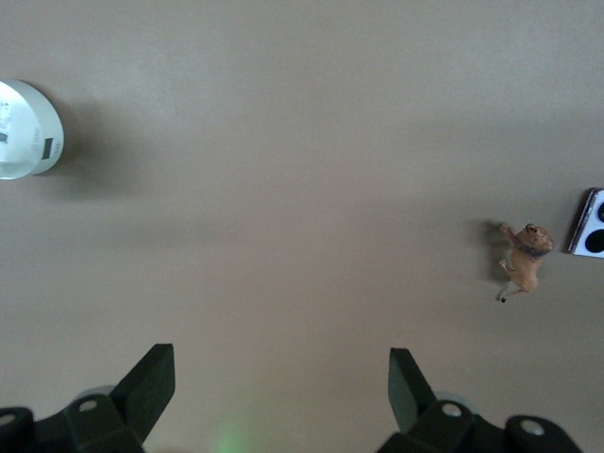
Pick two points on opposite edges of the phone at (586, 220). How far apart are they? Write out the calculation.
True size ≈ 7.3 cm
Endpoints: (586, 196), (586, 255)
Size in the image = 255 − 196 = 59 px
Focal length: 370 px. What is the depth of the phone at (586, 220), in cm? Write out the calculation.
Distance = focal length × true size / size in the image = 370 × 7.3 / 59 = 45.8 cm
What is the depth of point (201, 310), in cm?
53.3
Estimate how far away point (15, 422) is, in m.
0.095
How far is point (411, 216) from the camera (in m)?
0.470
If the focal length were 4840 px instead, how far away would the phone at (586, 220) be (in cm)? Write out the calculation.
Distance = focal length × true size / size in the image = 4840 × 7.3 / 59 = 598.8 cm
